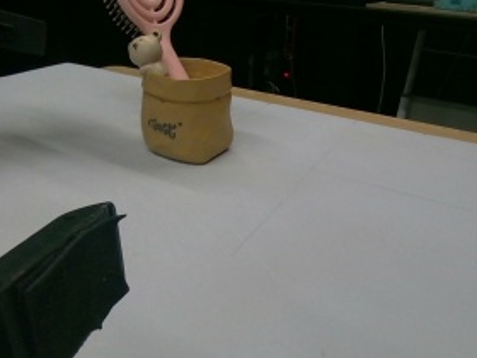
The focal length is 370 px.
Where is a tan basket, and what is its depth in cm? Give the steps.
Location: (186, 104)
Opposite edges: (142, 110), (229, 110)
Apparent span = 229 - 142 = 87 px
Real span ≈ 7.6 cm
Distance = focal length × real span / apparent span = 370 × 7.6 / 87 = 32.3 cm
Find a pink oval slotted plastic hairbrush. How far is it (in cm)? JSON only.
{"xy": [145, 21], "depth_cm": 31.3}
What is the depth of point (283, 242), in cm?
24.5
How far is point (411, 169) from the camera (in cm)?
34.1
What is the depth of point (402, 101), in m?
1.61
